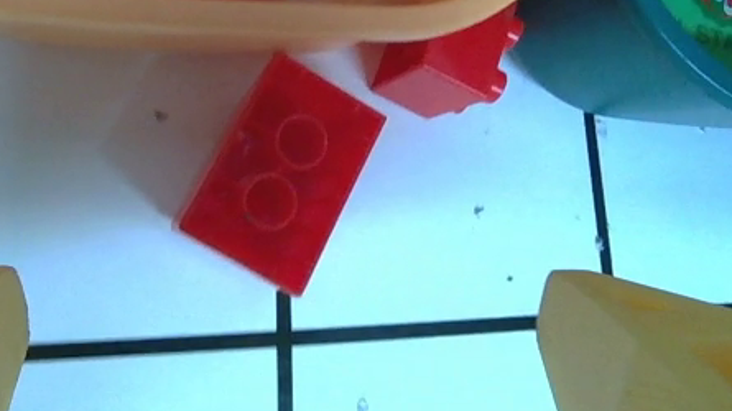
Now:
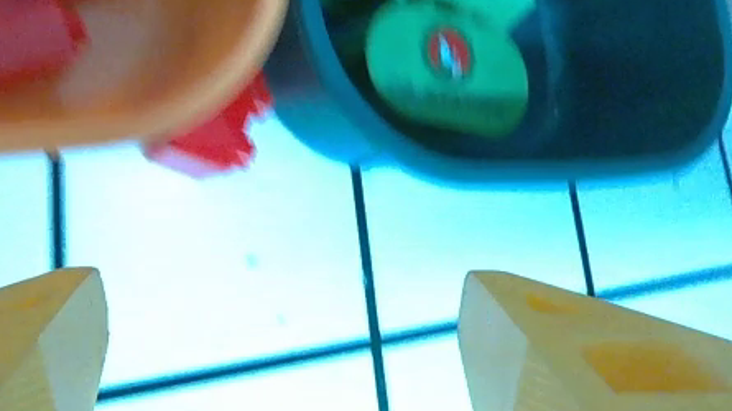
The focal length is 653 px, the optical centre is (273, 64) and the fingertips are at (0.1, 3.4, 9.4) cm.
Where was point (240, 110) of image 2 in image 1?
[497, 35]
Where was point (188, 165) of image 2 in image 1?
[435, 92]
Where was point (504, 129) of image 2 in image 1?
out of view
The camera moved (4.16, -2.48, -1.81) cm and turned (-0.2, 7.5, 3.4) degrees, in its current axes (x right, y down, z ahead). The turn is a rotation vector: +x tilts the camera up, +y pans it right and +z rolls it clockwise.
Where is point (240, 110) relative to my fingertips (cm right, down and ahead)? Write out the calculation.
Same point in image 1: (497, 35)
Lens distortion: small
Corrected for the turn = (497, 35) rotated by (0.2, -7.5, -3.4) degrees = (403, 23)
Shift in x = 403 - 240 = 163 px
Pixels from centre = 403 - 273 = 130 px
Depth = (focal length · move right - pixels from centre · move ahead) / shift = (653 · 4.16 - 130 · (-1.81)) / 163 = (2716.48 - (-235.3)) / 163 = 2951.78 / 163 = 18.1 cm
Right of the camera = (x - centre x) · depth / focal length = (240 - 273) · 18.1 / 653 = -0.9 cm
Down from the camera = (y - centre y) · depth / focal length = (110 - 64) · 18.1 / 653 = 1.3 cm
Offset = (right, down, depth) - fingertips = (-0.9, 1.3, 18.1) - (0.1, 3.4, 9.4) = (-1.0, -2.1, 8.7) cm
Between the fingers? no
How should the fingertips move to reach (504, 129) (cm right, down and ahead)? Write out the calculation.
Same point in image 1: out of view, so can't triangulate
Depth by eye ≈ 21.4 cm
Right of the camera = (x - centre x) · depth / focal length = (504 - 273) · 21.4 / 653 = 7.6 cm
Down from the camera = (y - centre y) · depth / focal length = (129 - 64) · 21.4 / 653 = 2.1 cm
Offset = (right, down, depth) - fingertips = (7.6, 2.1, 21.4) - (0.1, 3.4, 9.4) = (7.5, -1.3, 12.0) cm
Between the fingers? no
